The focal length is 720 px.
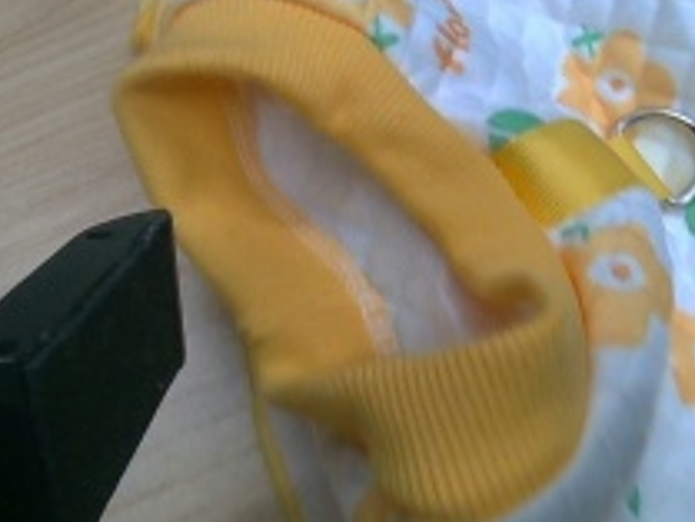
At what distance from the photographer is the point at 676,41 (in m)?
0.162

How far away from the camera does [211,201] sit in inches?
5.44

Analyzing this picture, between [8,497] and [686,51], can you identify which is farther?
[686,51]

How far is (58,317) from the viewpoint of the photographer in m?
0.070

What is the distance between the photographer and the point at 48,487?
67 mm

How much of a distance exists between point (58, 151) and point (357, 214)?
8.7 centimetres

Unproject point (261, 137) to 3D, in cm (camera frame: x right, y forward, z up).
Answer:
(-1.6, 13.7, 2.3)

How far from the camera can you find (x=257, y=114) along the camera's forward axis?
136 millimetres

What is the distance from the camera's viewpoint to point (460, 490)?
0.346 ft

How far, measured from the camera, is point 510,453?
106 mm

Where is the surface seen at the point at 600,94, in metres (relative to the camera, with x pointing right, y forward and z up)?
(0.061, 0.168, 0.040)

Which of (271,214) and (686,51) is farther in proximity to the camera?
(686,51)

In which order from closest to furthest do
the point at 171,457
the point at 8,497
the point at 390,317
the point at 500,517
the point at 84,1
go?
the point at 8,497 → the point at 500,517 → the point at 390,317 → the point at 171,457 → the point at 84,1

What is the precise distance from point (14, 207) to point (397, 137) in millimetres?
99

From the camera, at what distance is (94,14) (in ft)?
0.638

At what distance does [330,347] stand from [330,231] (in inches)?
0.88

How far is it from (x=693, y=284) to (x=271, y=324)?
94 millimetres

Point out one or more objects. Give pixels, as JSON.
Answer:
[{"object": "metal ring", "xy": [670, 154]}]
